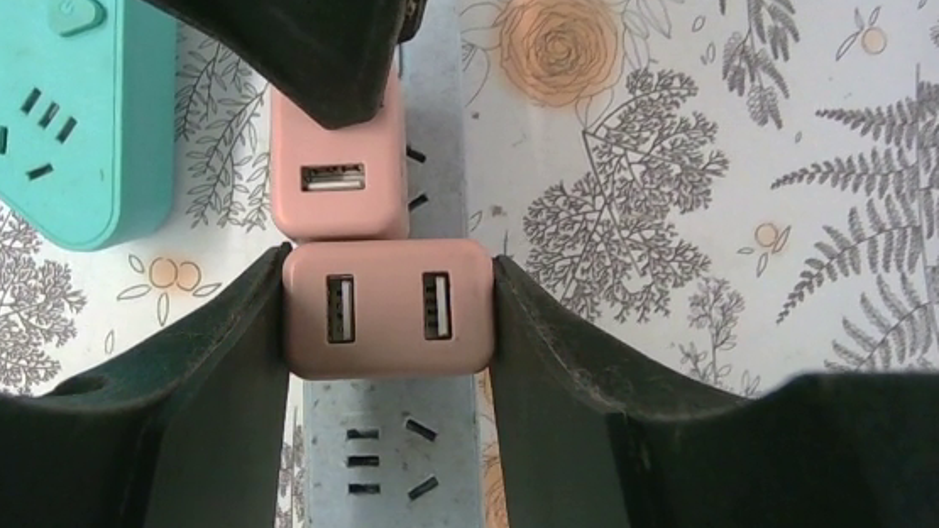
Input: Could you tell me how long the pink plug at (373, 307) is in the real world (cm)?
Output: about 3.8cm
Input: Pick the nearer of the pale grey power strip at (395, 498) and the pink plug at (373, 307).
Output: the pink plug
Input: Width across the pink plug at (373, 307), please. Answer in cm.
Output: about 2.5cm
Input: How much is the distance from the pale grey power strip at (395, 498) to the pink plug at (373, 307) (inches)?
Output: about 2.8in
